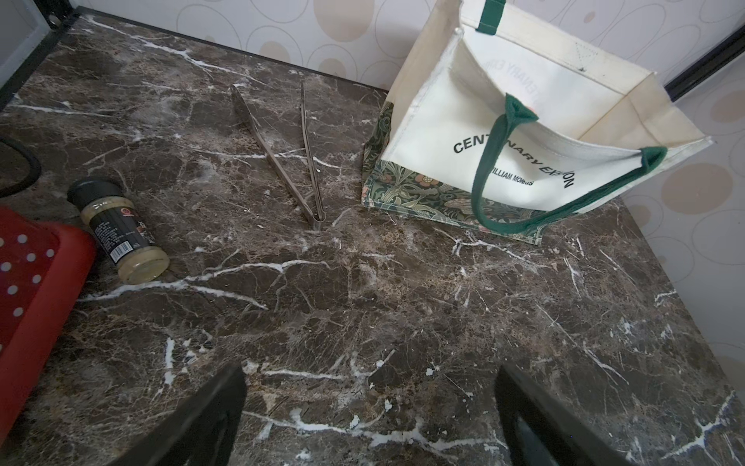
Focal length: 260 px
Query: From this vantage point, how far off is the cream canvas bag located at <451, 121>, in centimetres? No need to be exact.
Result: The cream canvas bag located at <451, 121> sits about 28 centimetres away.
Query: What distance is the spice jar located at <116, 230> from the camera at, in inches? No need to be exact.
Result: That's 10 inches.
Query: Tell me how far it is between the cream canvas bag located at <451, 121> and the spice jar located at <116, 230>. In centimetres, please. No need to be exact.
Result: About 35 centimetres.
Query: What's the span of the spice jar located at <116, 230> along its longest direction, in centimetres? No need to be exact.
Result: I'd put the spice jar located at <116, 230> at 11 centimetres.
